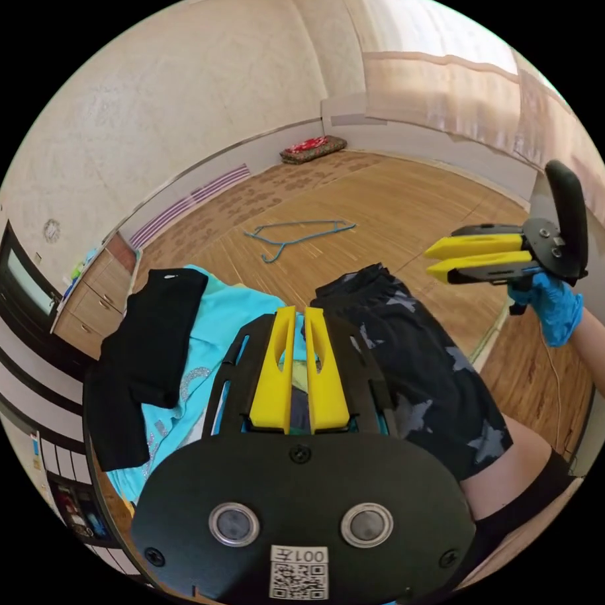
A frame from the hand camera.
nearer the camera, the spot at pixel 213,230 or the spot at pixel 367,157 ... The spot at pixel 213,230.
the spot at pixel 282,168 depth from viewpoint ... 134cm.
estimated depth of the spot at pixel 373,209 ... 62cm.
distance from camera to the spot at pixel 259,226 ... 75cm.
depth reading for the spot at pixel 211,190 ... 134cm.
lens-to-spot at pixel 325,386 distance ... 7cm.
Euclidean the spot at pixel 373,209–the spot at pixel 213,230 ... 80cm.
